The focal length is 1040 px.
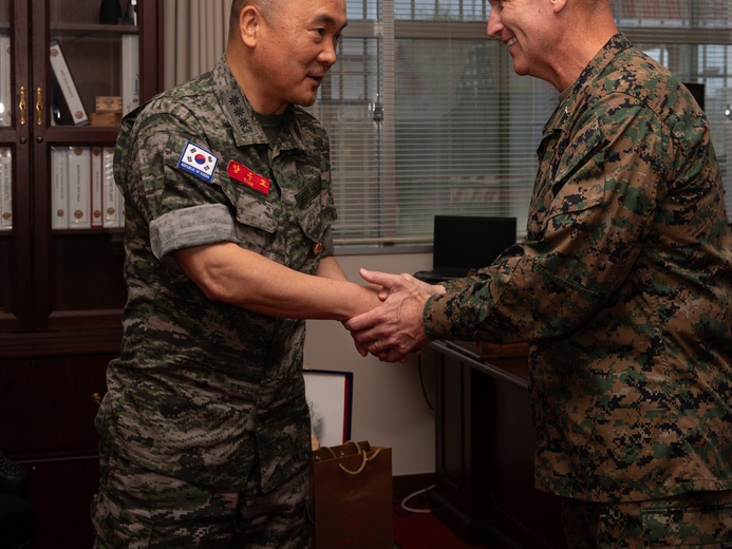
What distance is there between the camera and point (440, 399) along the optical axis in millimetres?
4258

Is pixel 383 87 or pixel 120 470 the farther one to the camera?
pixel 383 87

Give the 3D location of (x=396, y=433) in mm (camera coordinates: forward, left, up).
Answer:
(4473, -132, -679)

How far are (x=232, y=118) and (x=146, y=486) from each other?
67 cm

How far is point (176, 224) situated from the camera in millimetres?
1748

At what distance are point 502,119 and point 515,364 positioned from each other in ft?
4.92

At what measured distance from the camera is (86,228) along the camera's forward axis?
3650mm

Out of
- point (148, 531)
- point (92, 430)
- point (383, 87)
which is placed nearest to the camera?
point (148, 531)

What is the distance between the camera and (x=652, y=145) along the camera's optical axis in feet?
5.33

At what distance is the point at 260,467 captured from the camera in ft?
6.20

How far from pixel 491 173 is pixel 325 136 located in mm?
2500

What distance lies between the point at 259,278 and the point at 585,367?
58 centimetres

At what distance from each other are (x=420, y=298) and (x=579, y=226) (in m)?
0.57

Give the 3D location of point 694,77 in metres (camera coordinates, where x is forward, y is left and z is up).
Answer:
(4.69, -1.50, 0.90)

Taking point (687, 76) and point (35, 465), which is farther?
point (687, 76)

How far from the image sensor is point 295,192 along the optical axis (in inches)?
77.5

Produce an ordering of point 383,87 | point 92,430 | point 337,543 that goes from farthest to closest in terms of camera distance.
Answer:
point 383,87
point 92,430
point 337,543

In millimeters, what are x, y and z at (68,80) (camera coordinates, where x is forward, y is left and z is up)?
(3563, 1012, 659)

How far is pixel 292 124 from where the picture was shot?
2.04m

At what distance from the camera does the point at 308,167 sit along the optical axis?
2028 mm

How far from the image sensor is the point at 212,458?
1837 millimetres

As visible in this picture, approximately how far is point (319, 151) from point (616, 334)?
2.39 ft

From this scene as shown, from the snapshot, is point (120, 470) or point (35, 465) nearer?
point (120, 470)
